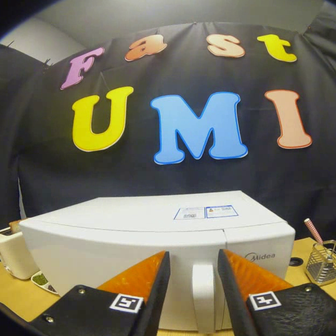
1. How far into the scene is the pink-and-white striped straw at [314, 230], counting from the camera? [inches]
10.8 in.
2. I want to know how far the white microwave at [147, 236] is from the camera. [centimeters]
It's roughly 17.0 cm from the lens.
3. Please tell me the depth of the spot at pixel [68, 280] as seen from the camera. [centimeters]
Approximately 17.8 cm.
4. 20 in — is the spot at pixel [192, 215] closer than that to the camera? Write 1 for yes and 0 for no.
1
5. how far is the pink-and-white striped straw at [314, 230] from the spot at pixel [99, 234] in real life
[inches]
I'd say 16.7 in.
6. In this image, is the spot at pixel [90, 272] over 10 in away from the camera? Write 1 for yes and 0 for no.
0
